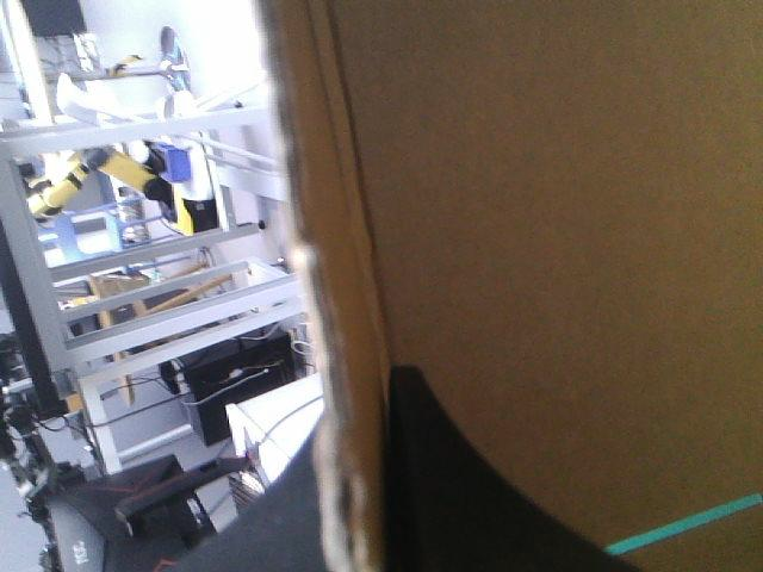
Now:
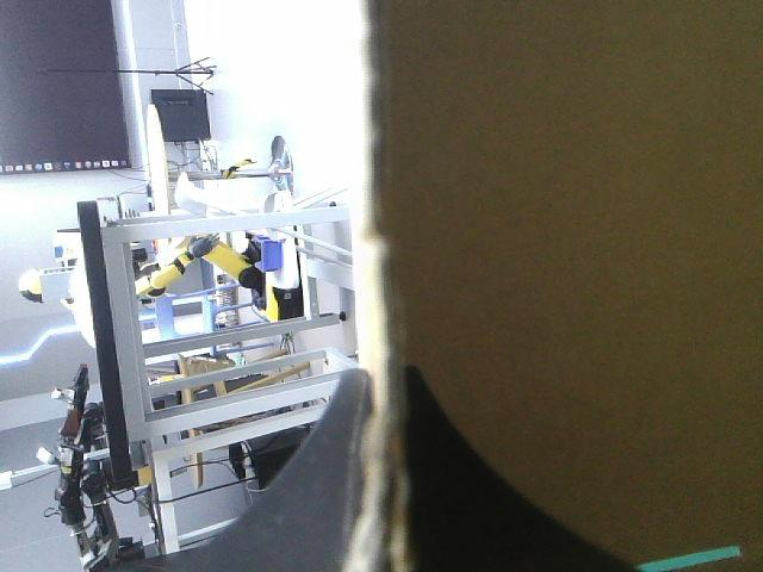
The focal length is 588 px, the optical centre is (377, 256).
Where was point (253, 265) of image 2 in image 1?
[158, 175]
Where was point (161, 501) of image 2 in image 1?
[95, 425]
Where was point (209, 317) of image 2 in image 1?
[115, 233]
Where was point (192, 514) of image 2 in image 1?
[129, 432]
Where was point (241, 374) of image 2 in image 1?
[160, 291]
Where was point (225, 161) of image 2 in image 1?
[108, 58]
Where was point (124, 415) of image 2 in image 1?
[42, 345]
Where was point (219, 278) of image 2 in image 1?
[120, 190]
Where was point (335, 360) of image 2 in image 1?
[259, 270]
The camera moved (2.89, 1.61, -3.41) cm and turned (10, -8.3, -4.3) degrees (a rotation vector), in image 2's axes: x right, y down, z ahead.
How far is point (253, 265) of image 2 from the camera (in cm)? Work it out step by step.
Same point in image 1: (158, 175)
Lens distortion: small
Without the rotation = (158, 175) rotated by (-10, 8.3, 4.3) degrees = (255, 267)
Disparity in x = 255 - 253 = 2 px, too small to triangulate
Estimated depth ~ 476.7 cm
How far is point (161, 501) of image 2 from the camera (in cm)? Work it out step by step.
Same point in image 1: (95, 425)
Lens distortion: small
Without the rotation = (95, 425) rotated by (-10, 8.3, 4.3) degrees = (164, 510)
Disparity in y = 510 - 501 = 9 px, too small to triangulate
Estimated depth ~ 214.8 cm
